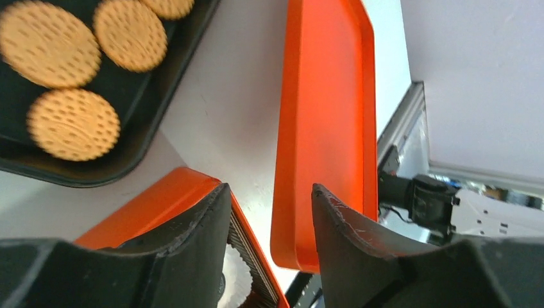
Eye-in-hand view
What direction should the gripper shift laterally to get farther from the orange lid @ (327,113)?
left
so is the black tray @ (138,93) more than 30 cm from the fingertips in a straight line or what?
no
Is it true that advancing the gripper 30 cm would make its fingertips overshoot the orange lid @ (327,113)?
yes
